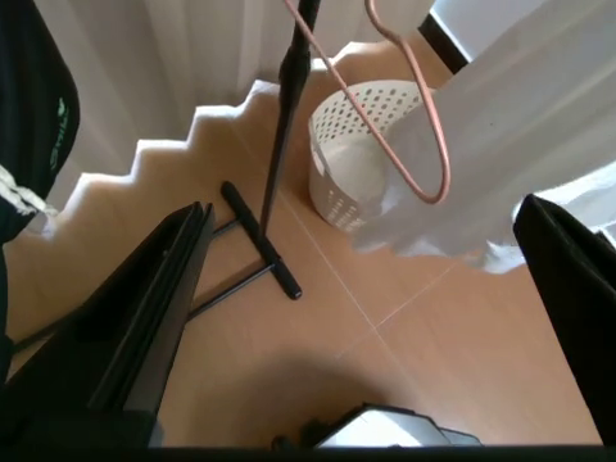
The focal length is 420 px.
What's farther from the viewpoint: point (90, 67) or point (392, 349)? Point (392, 349).
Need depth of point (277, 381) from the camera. 1136 mm.
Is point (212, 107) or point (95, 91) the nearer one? Point (95, 91).
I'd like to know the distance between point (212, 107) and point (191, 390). 832 mm.
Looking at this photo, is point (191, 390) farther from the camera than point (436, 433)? Yes.
